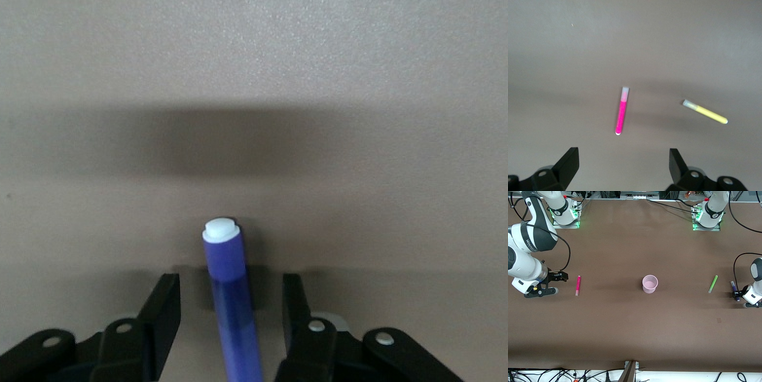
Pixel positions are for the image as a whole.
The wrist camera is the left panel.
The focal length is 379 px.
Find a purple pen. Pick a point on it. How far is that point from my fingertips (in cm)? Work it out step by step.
Where the fingertips would meet: at (229, 295), depth: about 16.4 cm
Purple pen: at (234, 313), depth: about 15.2 cm
Ahead = object depth - fingertip depth = 15.2 - 16.4 = -1.2 cm
Right of the fingertips: about 0.3 cm
Down from the fingertips: about 0.3 cm
Straight-line distance = sqrt(ahead^2 + right^2 + down^2) = sqrt((-1.2)^2 + 0.3^2 + 0.3^2) = 1.3 cm
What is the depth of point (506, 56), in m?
0.139
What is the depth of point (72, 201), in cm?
15.6
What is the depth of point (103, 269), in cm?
16.2
